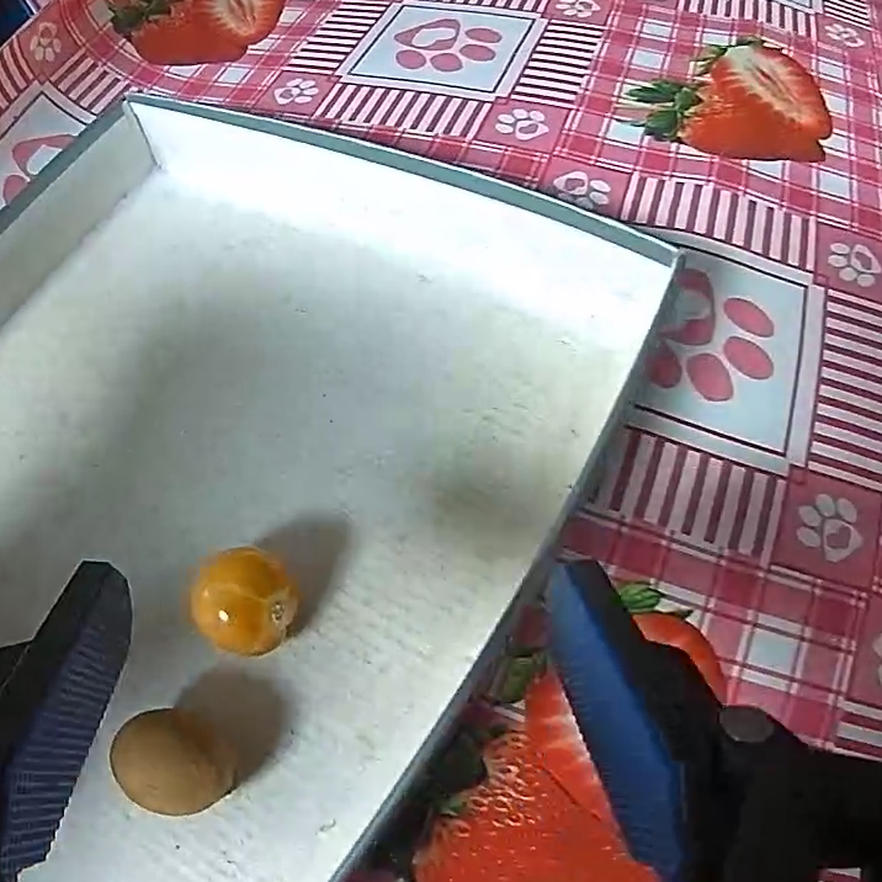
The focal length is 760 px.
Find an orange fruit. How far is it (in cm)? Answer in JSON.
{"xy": [244, 599], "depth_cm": 15.8}
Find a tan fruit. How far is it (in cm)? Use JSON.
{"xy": [171, 763], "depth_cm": 14.1}
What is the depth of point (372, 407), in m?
0.204
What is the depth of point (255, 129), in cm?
23.8
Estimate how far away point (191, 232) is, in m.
0.259
